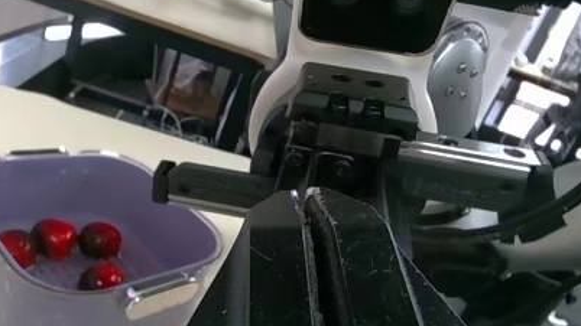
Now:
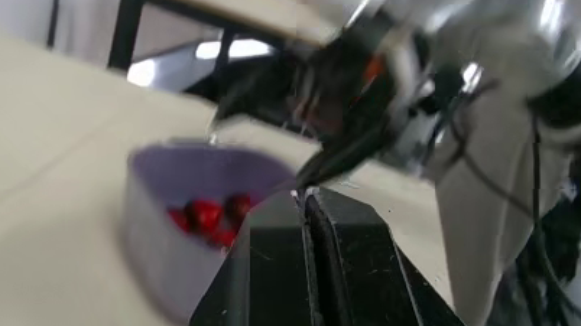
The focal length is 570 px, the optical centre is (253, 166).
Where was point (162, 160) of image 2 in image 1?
[1, 177]
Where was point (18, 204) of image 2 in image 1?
out of view
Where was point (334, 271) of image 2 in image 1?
on the gripper
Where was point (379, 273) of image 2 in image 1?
on the gripper
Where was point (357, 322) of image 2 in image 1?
on the gripper
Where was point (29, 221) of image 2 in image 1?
out of view
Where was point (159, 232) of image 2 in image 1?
out of view
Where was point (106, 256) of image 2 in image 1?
out of view
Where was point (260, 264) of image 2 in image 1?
on the gripper
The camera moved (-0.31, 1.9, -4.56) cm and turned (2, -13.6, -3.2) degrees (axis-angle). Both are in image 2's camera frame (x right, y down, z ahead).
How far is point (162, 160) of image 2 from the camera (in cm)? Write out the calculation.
Match in image 1: (1, 177)
Lens distortion: small
Corrected for the turn = (1, 177) rotated by (-2, 13.6, 3.2) degrees = (149, 186)
Shift in y = 186 - 160 = 26 px
Pixels from centre = 186 - 166 = 20 px
Depth = (focal length * move down - pixels from centre * move ahead) / shift = (570 * 1.9 - 20 * (-4.56)) / 26 = (1083 - (-91.2)) / 26 = 1174.2 / 26 = 45.2 cm
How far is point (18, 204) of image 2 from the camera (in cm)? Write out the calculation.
Match in image 1: out of view, so can't triangulate
Depth by eye ~ 45.5 cm
